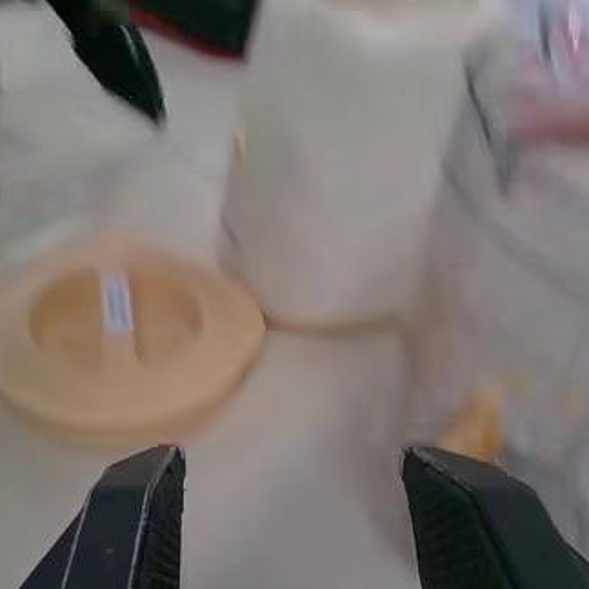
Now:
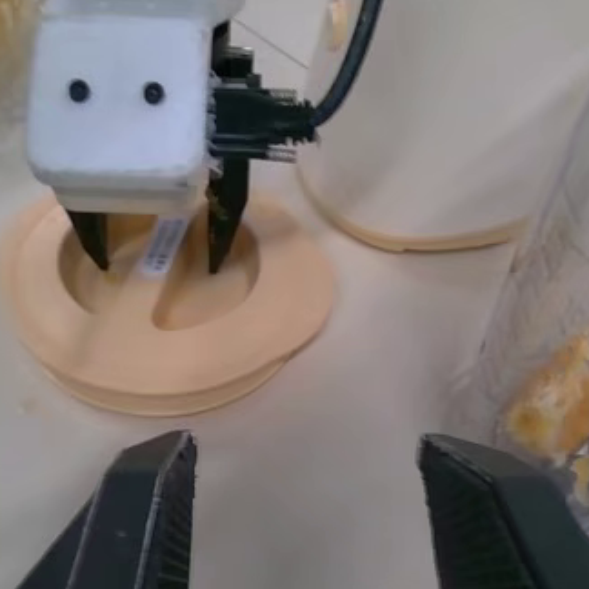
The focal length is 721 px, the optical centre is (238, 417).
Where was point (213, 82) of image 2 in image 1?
moved
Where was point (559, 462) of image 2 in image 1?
hidden
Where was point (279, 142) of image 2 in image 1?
moved
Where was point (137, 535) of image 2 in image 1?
on the gripper
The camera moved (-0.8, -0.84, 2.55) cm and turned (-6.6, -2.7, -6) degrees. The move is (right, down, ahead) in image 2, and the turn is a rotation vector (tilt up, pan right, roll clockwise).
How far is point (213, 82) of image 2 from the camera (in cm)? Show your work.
Same point in image 1: it moved, so can't triangulate
Estimated depth ~ 19.2 cm
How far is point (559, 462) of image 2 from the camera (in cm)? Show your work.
Same point in image 1: hidden, so can't triangulate
Estimated depth ~ 20.4 cm
